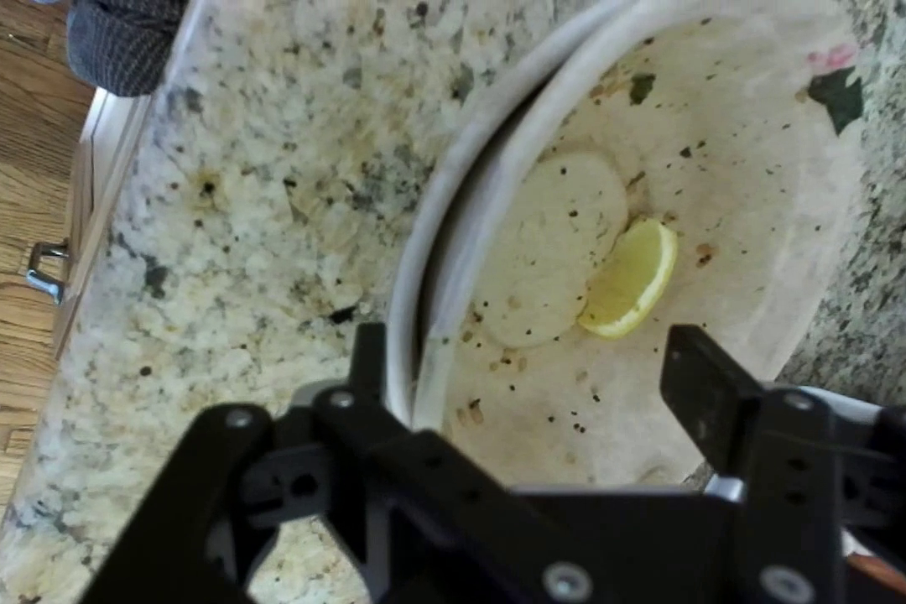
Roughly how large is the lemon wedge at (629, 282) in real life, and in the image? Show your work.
Actual span ≈ 5.5 cm
Edge pixels: (596, 334), (665, 227)
Span in pixels = √((665 - 596)² + (334 - 227)²) = 127 px
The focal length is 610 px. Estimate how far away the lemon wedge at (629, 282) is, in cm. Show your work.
Depth = focal length × actual span / span in pixels = 610 × 5.5 / 127 = 26.4 cm
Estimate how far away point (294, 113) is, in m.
0.20
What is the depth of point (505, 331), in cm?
26.9
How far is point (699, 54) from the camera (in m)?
0.21
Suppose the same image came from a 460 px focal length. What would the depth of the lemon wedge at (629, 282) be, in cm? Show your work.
Depth = focal length × actual span / span in pixels = 460 × 5.5 / 127 = 19.9 cm
